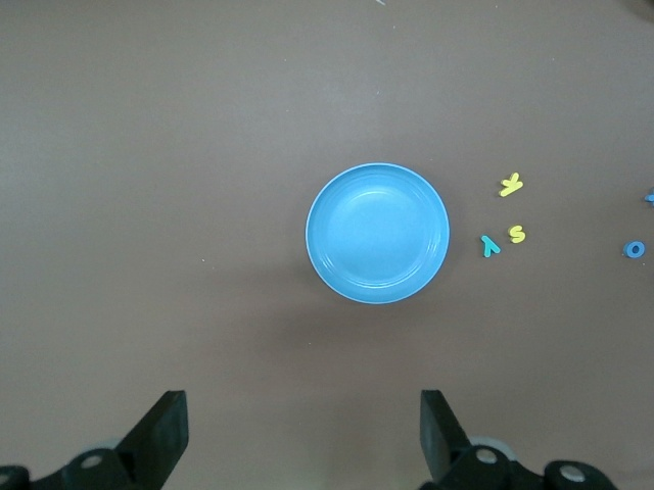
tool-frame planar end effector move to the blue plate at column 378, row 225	right by 7.8 cm, then up by 6.1 cm
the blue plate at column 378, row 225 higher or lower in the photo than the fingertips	higher
